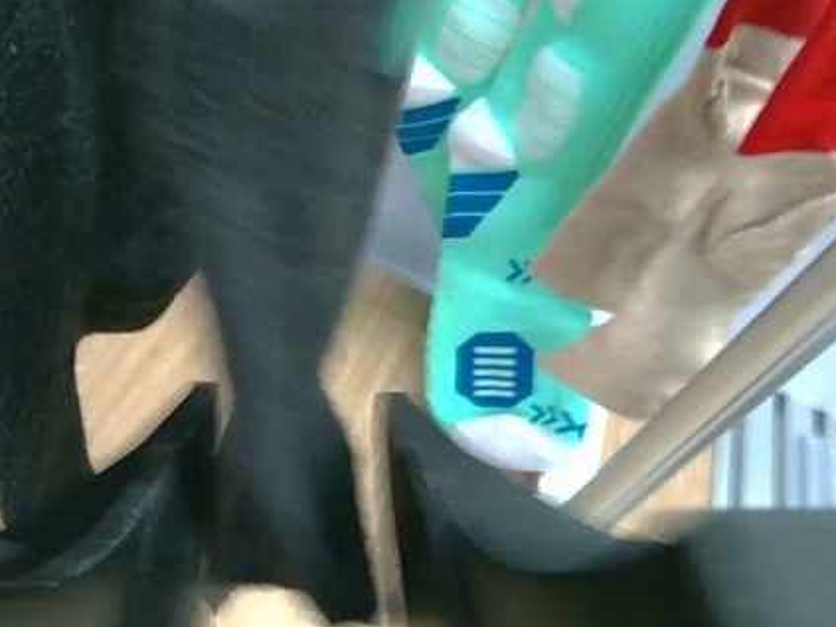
If the dark sock at <265, 103> gets picked up only if it is not closer to the camera than the beige sock at <665, 171>, does the dark sock at <265, 103> get picked up? Return JSON.
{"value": "no"}
With columns numbered from the right edge, is the column shift that would bring the beige sock at <665, 171> to the centre negative or positive? Return JSON.
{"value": "positive"}
Dragging both straight at the camera, does the beige sock at <665, 171> reach it after the dark sock at <265, 103>? Return JSON.
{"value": "yes"}
If the dark sock at <265, 103> were slid straight toward the beige sock at <665, 171>, would it move left or right across the image? Return JSON.
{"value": "right"}
